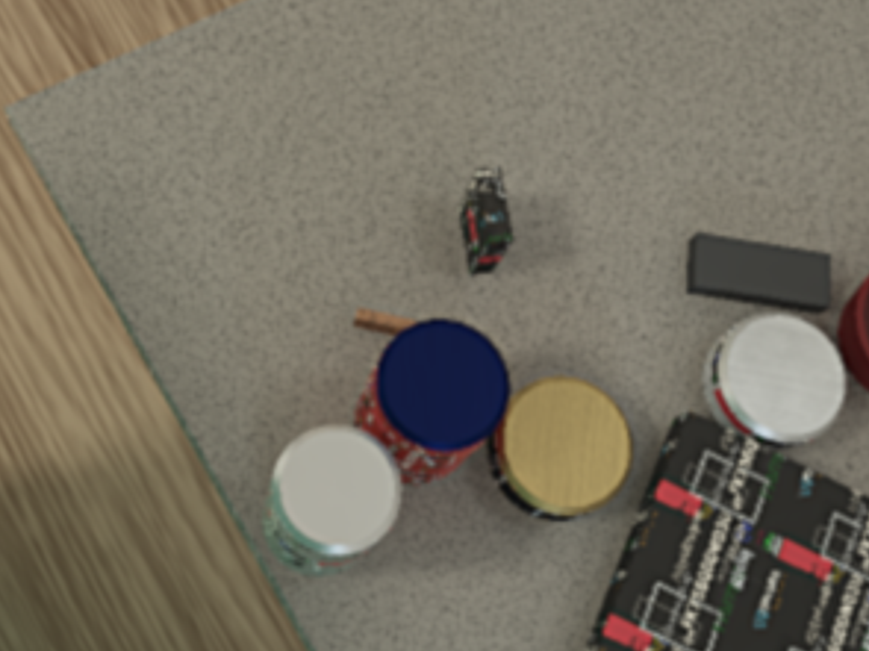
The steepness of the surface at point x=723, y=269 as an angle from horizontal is 0 deg.
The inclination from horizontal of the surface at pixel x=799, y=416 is 1 deg.
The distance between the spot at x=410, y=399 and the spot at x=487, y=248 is 13.8 cm.
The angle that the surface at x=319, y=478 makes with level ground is 0 deg.
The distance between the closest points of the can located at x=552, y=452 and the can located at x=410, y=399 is 1.0 cm.
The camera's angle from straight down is 20 deg.
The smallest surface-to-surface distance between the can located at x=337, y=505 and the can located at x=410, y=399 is 1.3 cm.
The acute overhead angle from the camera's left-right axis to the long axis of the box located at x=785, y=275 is 6 deg.
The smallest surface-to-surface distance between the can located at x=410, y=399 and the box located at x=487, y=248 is 7.0 cm.
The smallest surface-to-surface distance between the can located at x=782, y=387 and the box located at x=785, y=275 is 1.4 cm.
